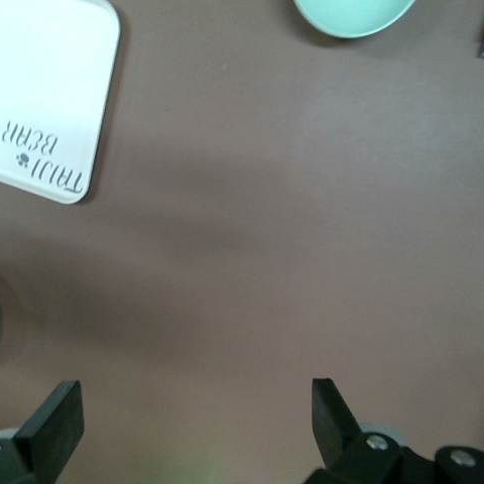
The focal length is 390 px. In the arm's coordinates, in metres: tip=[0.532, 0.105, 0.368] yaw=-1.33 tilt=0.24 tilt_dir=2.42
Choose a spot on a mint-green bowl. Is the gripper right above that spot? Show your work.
Mint-green bowl: pixel (348, 19)
Spot straight below the gripper: (268, 218)
Error right in the picture ≈ 0.085 m
Error up in the picture ≈ 0.230 m
Picture right, in the arm's axes = (cos(yaw), sin(yaw)) = (cos(-1.33), sin(-1.33)) = (0.238, -0.971)
Picture up, in the arm's axes = (-sin(yaw), cos(yaw)) = (0.971, 0.238)
Move = error right × picture right + error up × picture up = 0.085 × (0.238, -0.971) + 0.230 × (0.971, 0.238) = (0.244, -0.028) m
Goal = tip + move = (0.532, 0.105) + (0.244, -0.028) = (0.776, 0.077) m
Distance to move = √(0.244² + (-0.028)²) = 0.246 m
Lined up (within 0.02 m)? 0.246 ≥ 0.02, so no
